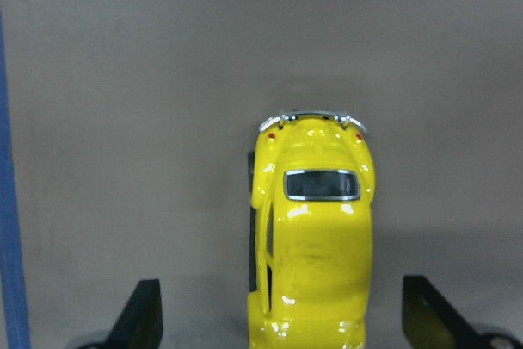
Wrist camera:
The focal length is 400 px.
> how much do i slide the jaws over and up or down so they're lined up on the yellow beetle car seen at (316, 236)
Go 0 in right and 1 in up.
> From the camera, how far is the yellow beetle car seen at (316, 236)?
5 in.
